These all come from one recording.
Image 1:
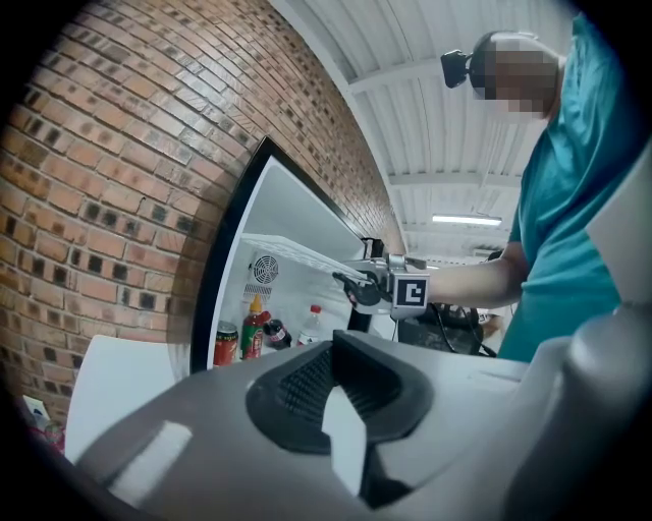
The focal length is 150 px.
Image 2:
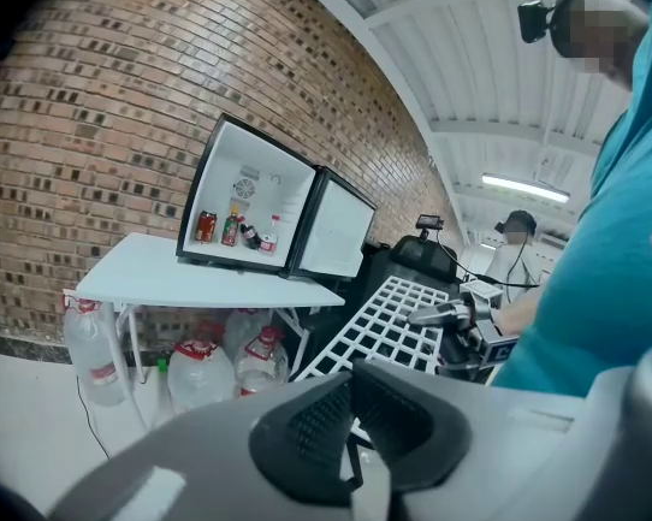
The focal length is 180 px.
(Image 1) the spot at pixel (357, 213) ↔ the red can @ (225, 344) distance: 120.0 centimetres
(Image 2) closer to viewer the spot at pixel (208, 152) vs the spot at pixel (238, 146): the spot at pixel (208, 152)
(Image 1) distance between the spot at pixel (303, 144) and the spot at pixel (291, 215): 57.6 centimetres
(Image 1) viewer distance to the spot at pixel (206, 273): 13.7 centimetres
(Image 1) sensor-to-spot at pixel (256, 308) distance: 36.7 centimetres
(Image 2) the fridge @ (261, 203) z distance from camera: 79.8 centimetres
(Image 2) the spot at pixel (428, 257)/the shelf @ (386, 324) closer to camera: the shelf @ (386, 324)
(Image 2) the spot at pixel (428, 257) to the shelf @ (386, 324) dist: 67.1 centimetres
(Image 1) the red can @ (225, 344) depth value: 23.2 centimetres
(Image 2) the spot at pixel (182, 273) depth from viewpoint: 45.2 centimetres
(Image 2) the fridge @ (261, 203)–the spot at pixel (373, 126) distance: 111.6 centimetres
